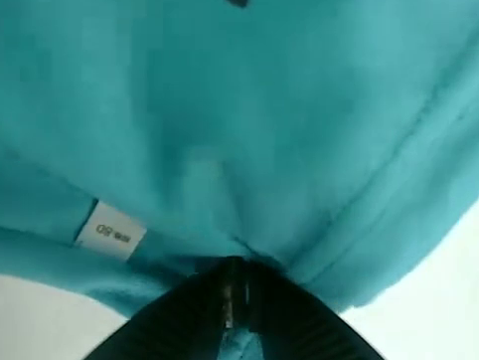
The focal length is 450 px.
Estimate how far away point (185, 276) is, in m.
0.131
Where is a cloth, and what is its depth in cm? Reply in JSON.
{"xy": [316, 126], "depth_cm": 11.6}
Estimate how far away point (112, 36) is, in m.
0.106
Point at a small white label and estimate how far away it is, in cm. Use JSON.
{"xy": [109, 233], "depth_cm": 12.4}
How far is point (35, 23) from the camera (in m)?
0.104
